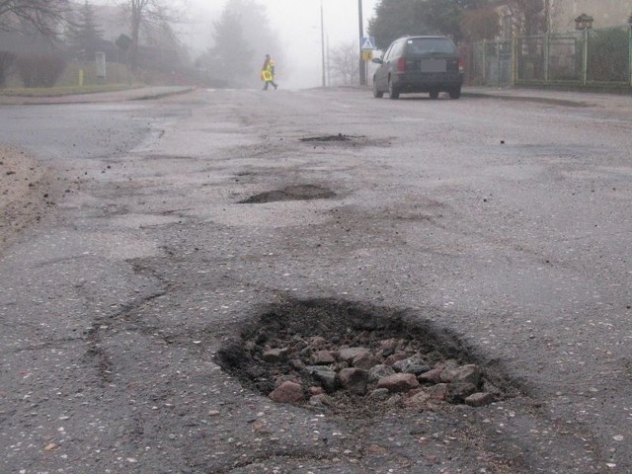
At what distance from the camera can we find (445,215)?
5750 millimetres

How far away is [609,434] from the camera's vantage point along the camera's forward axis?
246 centimetres

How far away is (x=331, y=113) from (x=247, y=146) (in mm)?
6903

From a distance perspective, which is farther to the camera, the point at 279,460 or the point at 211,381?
the point at 211,381

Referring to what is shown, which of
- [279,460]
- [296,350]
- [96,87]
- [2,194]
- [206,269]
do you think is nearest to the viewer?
[279,460]

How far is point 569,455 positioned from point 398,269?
2.09 meters

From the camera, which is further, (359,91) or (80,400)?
(359,91)

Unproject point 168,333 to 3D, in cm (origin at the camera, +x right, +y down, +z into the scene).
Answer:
(-59, 38, 337)

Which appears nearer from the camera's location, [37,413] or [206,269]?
[37,413]

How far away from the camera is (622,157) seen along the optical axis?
862 cm

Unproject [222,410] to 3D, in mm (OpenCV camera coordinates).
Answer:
(-292, 543, 2652)

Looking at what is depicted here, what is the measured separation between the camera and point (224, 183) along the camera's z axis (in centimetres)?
736

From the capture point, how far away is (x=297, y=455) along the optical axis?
2.35m

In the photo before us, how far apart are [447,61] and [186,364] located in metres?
20.8

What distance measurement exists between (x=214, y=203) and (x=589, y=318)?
345 centimetres

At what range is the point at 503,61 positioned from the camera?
2909 cm

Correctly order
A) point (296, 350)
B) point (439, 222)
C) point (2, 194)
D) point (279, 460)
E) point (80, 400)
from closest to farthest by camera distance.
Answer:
point (279, 460) < point (80, 400) < point (296, 350) < point (439, 222) < point (2, 194)

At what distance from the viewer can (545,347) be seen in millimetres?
3176

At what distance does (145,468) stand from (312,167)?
598cm

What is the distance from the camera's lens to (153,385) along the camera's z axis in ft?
9.38

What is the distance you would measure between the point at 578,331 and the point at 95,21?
70804mm

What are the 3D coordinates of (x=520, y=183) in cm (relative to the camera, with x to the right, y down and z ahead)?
(172, -45, 711)

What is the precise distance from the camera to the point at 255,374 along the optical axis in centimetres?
302
